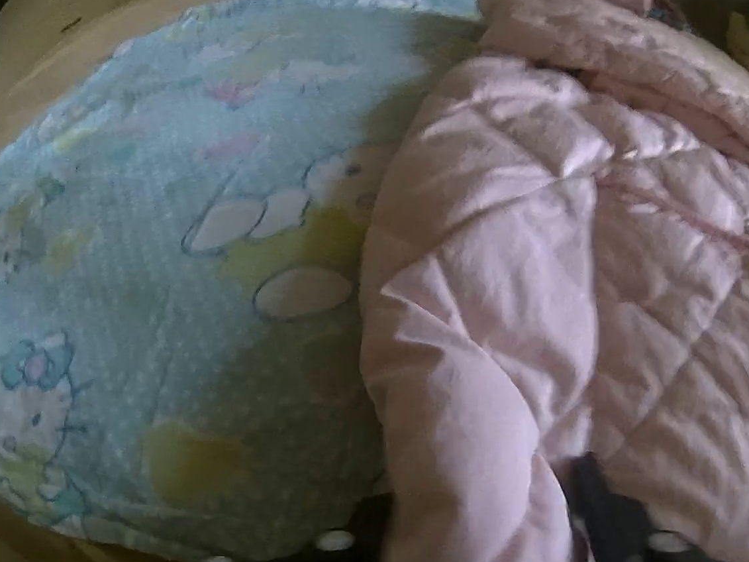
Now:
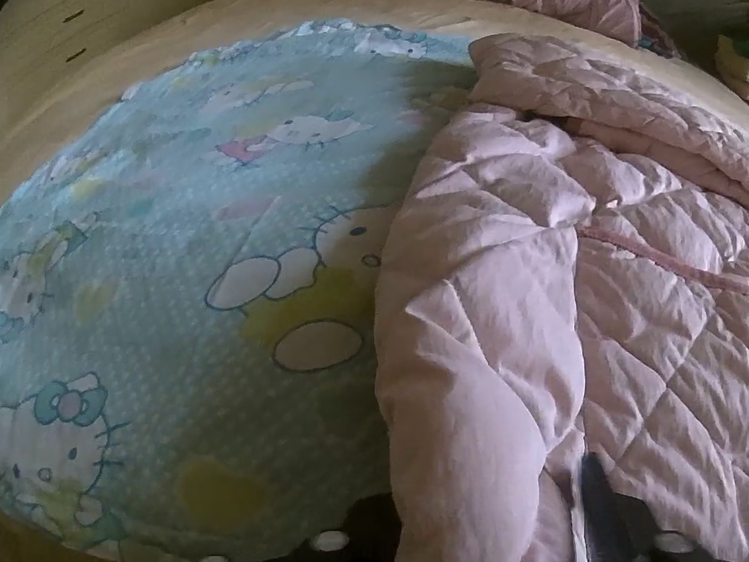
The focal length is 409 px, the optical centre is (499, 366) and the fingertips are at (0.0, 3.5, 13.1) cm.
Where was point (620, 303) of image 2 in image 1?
[641, 261]
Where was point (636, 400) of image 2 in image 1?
[652, 370]
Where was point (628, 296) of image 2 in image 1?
[649, 253]
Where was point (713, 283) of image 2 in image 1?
[738, 244]
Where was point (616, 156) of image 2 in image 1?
[633, 110]
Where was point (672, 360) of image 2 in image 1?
[695, 324]
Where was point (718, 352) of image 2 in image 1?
[744, 318]
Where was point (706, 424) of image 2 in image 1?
[732, 395]
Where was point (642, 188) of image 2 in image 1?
[660, 142]
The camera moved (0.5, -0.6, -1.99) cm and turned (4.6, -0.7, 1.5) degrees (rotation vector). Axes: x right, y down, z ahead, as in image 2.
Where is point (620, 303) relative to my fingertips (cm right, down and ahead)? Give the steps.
In image 1: (641, 261)
Lens distortion: too large to triangulate
Depth by eye ≈ 16.6 cm
Right of the camera ≈ 5.1 cm
Down from the camera ≈ -2.6 cm
Offset = (right, down, depth) - fingertips = (5.1, -2.6, 16.6) - (0.0, 3.5, 13.1) = (5.1, -6.1, 3.5) cm
Would the fingertips close on that exact spot? no
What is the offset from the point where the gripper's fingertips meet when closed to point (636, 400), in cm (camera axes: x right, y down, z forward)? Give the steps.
In image 1: (652, 370)
Lens distortion: too large to triangulate
Depth by eye ≈ 14.7 cm
Right of the camera ≈ 5.1 cm
Down from the camera ≈ 1.3 cm
Offset = (right, down, depth) - fingertips = (5.1, 1.3, 14.7) - (0.0, 3.5, 13.1) = (5.1, -2.2, 1.6) cm
Would the fingertips close on that exact spot? no
